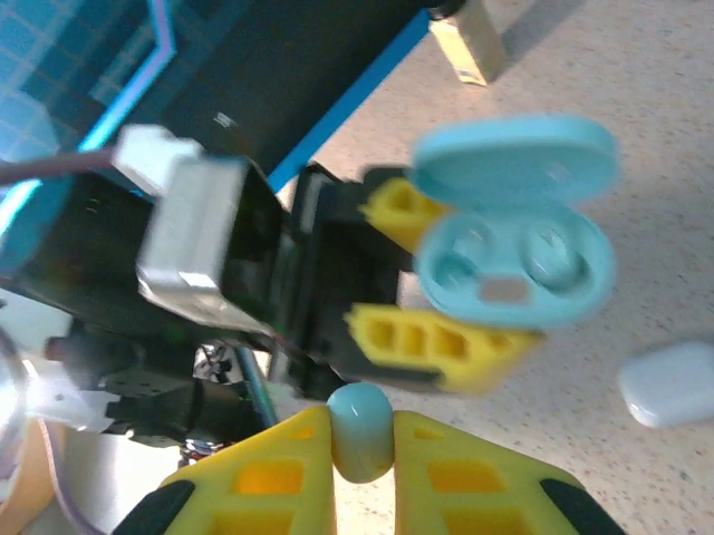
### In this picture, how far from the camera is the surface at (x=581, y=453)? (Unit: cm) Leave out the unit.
29.0

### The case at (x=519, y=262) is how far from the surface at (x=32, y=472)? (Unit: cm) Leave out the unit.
76.8

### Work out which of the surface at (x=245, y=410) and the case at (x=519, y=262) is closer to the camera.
case at (x=519, y=262)

